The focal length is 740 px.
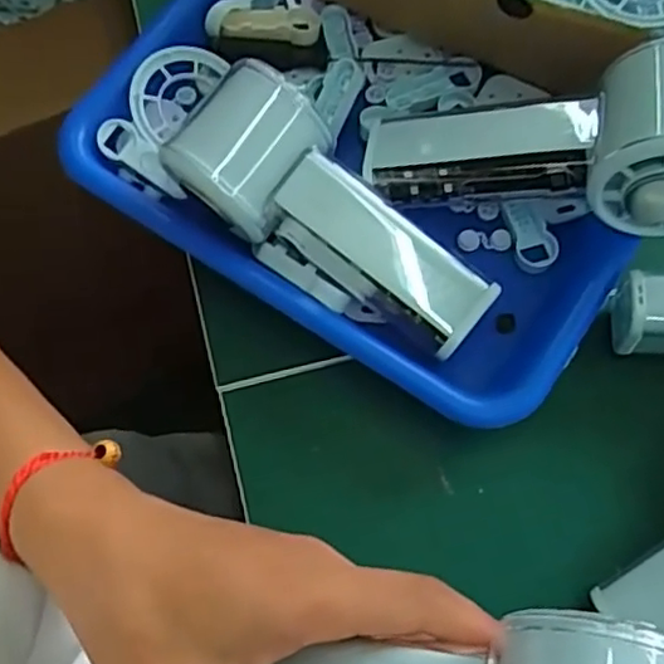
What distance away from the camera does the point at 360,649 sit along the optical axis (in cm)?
21.0

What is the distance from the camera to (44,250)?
65.0cm

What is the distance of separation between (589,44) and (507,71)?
5.6 cm

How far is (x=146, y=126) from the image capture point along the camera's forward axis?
36.3 centimetres

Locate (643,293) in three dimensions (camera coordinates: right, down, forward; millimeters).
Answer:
(126, -15, 297)

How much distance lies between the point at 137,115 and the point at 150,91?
0.016 m

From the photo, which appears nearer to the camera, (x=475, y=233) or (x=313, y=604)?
(x=313, y=604)

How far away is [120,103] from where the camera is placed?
0.356 metres

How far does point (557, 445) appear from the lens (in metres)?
0.320

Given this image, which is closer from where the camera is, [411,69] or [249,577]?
[249,577]

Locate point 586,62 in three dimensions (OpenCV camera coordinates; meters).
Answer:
(0.110, -0.116, 0.323)

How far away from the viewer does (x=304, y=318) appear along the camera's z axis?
0.318 metres

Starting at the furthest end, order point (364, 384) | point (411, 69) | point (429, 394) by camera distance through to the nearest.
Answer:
point (411, 69)
point (364, 384)
point (429, 394)

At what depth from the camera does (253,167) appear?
311 mm

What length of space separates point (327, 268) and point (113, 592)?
0.163m

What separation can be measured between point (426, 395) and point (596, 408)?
0.267 feet

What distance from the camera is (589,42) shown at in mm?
311

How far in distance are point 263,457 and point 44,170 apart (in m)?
0.379

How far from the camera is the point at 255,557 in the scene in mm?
216

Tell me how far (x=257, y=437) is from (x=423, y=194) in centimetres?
13.4

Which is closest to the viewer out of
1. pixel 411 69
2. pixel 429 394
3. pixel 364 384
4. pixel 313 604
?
pixel 313 604

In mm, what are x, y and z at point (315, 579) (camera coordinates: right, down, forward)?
(-5, 71, 206)

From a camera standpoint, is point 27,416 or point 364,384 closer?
point 27,416
